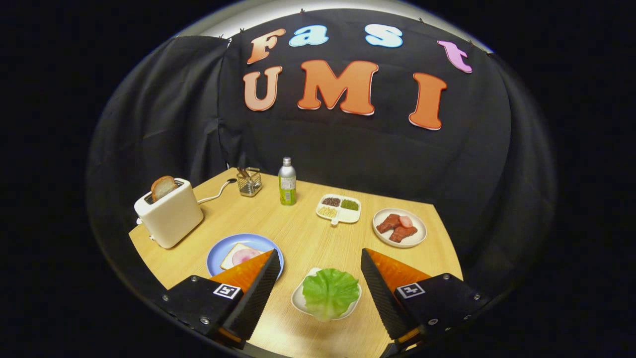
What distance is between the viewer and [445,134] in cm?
55.2

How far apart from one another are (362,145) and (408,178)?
287 mm

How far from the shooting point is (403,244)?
403mm

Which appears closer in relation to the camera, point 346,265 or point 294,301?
point 294,301

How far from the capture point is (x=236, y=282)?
0.252 ft

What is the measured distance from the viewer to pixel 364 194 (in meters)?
0.729

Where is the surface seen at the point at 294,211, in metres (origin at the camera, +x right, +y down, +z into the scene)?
(-0.103, 0.110, 0.584)

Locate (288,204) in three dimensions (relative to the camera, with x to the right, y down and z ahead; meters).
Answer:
(-0.129, 0.082, 0.604)

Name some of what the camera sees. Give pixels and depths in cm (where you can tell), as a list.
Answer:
- small white tray (299, 298): 26.2 cm
- white toaster (169, 214)
- blue plate (249, 241): 39.5 cm
- green lettuce leaf (330, 292)
- green-labelled bottle (287, 183): 55.5 cm
- wire basket (249, 182)

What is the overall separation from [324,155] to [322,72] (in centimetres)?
48.8

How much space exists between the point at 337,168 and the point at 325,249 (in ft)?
1.630

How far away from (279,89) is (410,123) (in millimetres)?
679

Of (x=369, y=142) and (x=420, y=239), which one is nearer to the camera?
(x=420, y=239)

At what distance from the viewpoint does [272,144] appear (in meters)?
0.896

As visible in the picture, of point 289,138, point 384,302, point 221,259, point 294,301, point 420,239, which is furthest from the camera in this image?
point 289,138

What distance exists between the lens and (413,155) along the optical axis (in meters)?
0.652

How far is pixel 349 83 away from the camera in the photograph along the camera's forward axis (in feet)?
1.913

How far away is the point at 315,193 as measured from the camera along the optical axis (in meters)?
0.718
